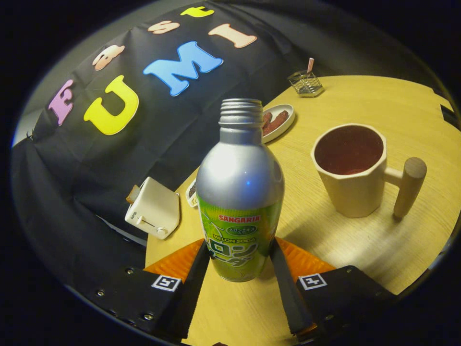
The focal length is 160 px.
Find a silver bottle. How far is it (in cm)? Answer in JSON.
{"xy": [241, 181], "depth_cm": 8.4}
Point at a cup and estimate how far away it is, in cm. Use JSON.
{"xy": [349, 148], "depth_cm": 15.3}
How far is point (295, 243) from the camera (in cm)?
19.7
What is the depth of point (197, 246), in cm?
12.5
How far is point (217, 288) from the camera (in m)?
0.21
